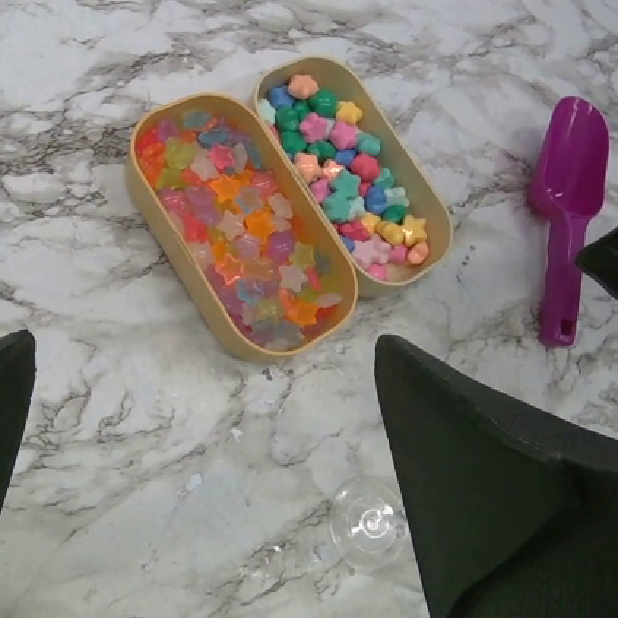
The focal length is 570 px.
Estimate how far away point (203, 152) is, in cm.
40.4
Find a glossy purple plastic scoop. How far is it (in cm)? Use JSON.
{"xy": [567, 187], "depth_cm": 52.0}
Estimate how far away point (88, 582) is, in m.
0.327
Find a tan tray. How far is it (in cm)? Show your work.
Location: (219, 105)
Edge pixels: (173, 264), (302, 186)
Apparent size = sqrt((302 - 173)^2 + (264 - 186)^2) = 151 px
Physical size ≈ 10.8 cm
Distance from the camera = focal length * physical size / apparent size = 570 * 10.8 / 151 = 40.8 cm
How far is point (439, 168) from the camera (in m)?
0.510
